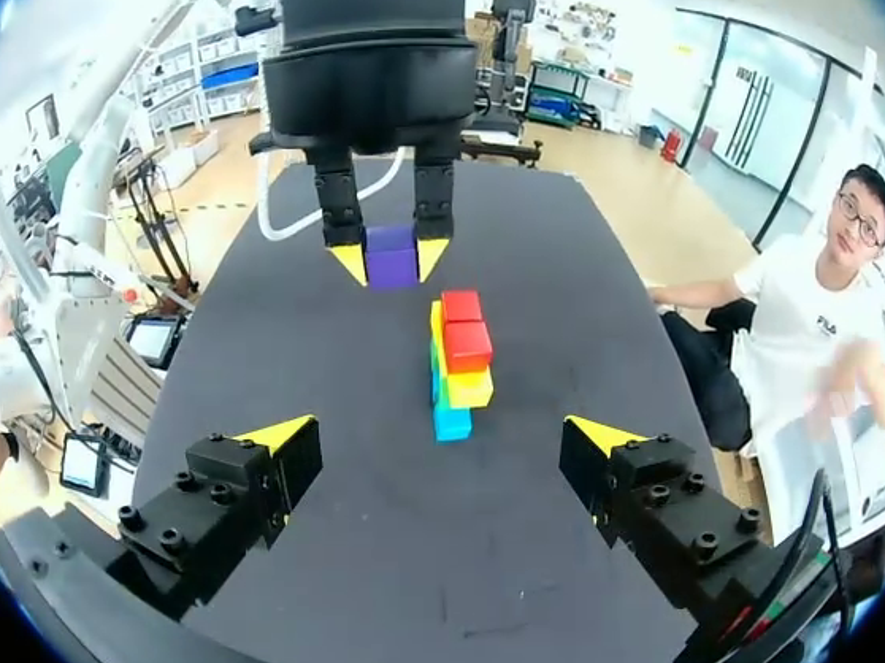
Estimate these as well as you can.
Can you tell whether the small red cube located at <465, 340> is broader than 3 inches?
No.
